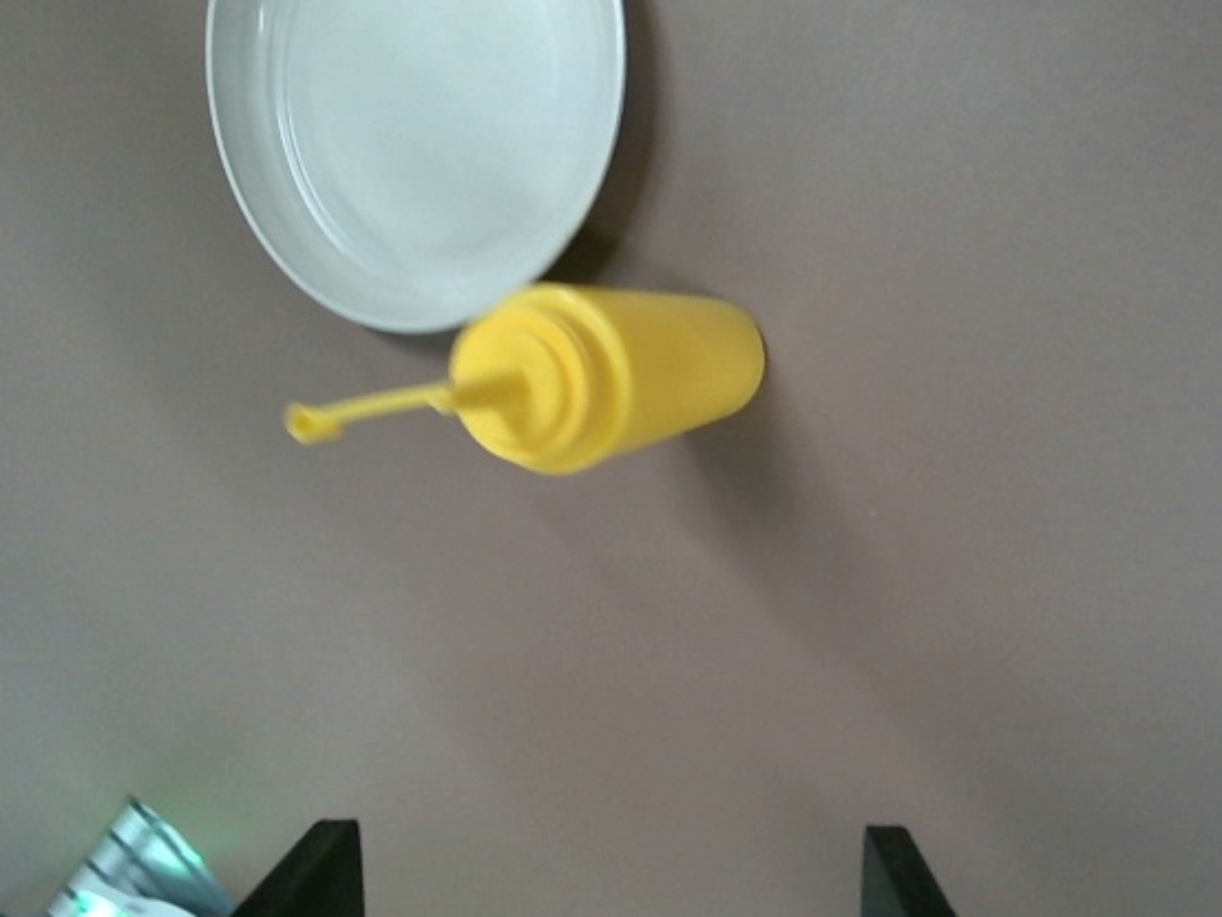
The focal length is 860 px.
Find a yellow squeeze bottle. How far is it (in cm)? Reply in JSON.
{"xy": [575, 376], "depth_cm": 20.2}
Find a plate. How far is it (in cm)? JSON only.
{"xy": [418, 144], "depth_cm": 36.3}
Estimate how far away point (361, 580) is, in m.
0.435
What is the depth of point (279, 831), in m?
0.501
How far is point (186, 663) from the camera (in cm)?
49.7
